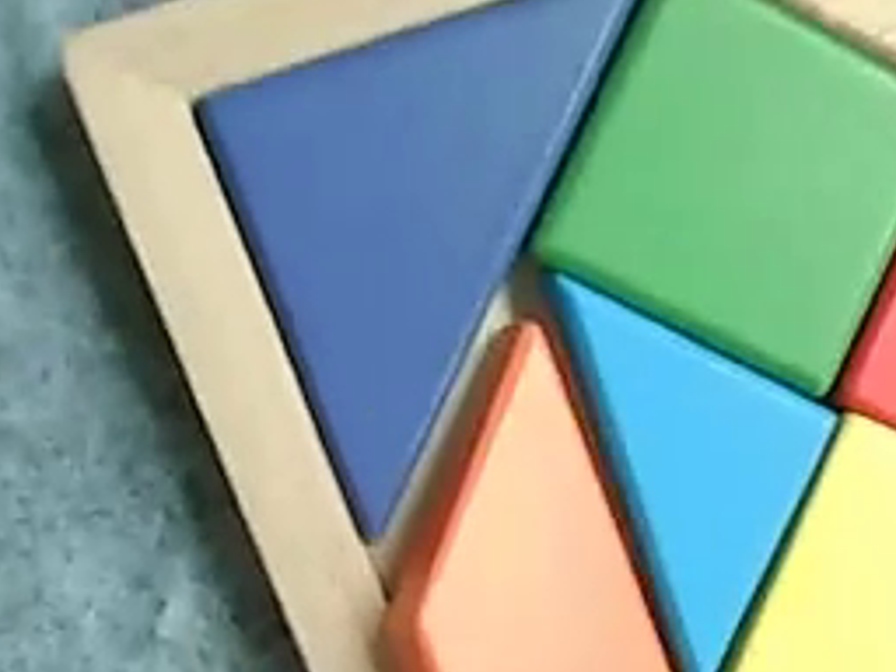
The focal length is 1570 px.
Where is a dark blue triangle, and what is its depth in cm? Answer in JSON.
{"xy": [404, 194], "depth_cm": 16.0}
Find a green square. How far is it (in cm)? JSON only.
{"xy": [740, 162], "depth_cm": 16.6}
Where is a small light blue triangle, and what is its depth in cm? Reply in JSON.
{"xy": [694, 460], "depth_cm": 16.6}
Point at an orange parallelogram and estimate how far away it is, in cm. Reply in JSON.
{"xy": [544, 652], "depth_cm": 16.6}
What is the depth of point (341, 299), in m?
0.16
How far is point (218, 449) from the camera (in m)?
0.16
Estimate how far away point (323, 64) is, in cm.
15.7
